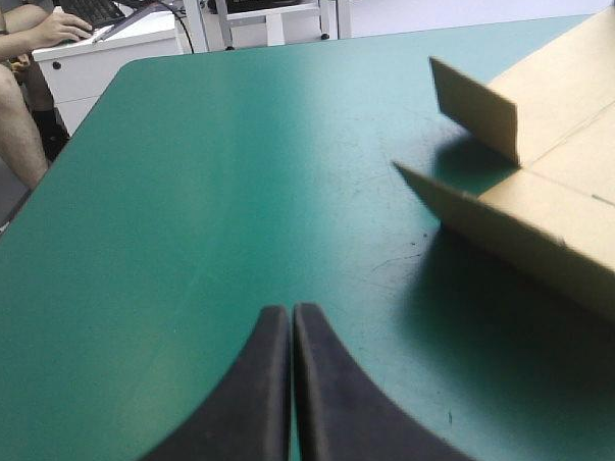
[request] Is the tool tip left of the box at pixel [546, 112]? Reply YES or NO.
[reply] YES
[request] how far ahead of the gripper tips is the box at pixel [546, 112] along its axis
Use cm.
[reply] 35.6
